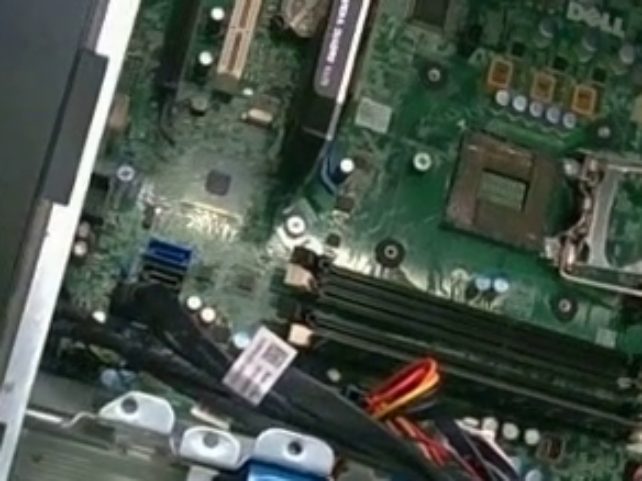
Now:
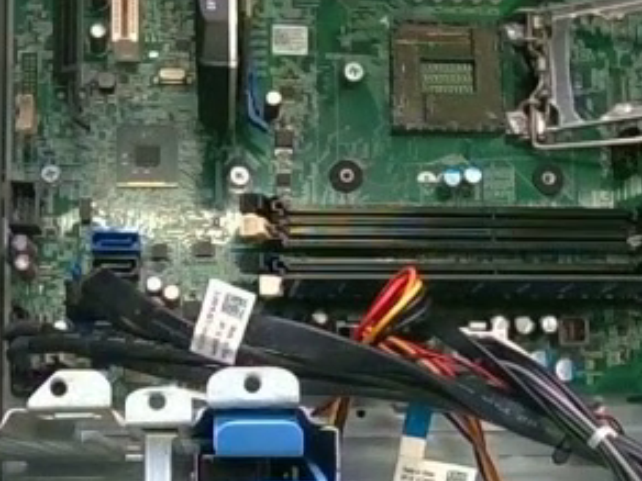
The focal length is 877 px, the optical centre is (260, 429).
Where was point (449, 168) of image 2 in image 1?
[482, 272]
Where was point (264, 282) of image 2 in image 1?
[296, 330]
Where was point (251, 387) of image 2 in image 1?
[293, 450]
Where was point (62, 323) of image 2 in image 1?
[101, 315]
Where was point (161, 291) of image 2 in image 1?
[199, 310]
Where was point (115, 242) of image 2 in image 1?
[168, 254]
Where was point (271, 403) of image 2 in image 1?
[306, 468]
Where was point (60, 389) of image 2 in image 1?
[131, 407]
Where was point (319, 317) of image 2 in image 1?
[333, 374]
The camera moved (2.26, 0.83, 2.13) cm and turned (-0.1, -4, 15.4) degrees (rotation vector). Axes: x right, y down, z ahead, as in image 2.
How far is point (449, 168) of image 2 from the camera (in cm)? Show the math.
Same point in image 1: (482, 272)
Lens distortion: small
With the camera's turn undone = (482, 272) rotated by (0.1, 4, -15.4) degrees = (496, 205)
Parallax in x = 496 − 449 = 47 px
Pixels from centre = 496 − 260 = 236 px
Depth = (focal length × move right − pixels from centre × move ahead) ÷ parallax = (877 × 2.26 − 236 × 2.13) ÷ 47 = (1982.02 − 502.68) ÷ 47 = 1479.34 ÷ 47 = 31.5 cm
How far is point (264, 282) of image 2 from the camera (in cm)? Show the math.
Same point in image 1: (296, 330)
Lens distortion: small
With the camera's turn undone = (296, 330) rotated by (0.1, 4, -15.4) degrees = (329, 314)
Parallax in x = 329 − 264 = 65 px
Pixels from centre = 329 − 260 = 69 px
Depth = (focal length × move right − pixels from centre × move ahead) ÷ parallax = (877 × 2.26 − 69 × 2.13) ÷ 65 = (1982.02 − 146.97) ÷ 65 = 1835.05 ÷ 65 = 28.2 cm
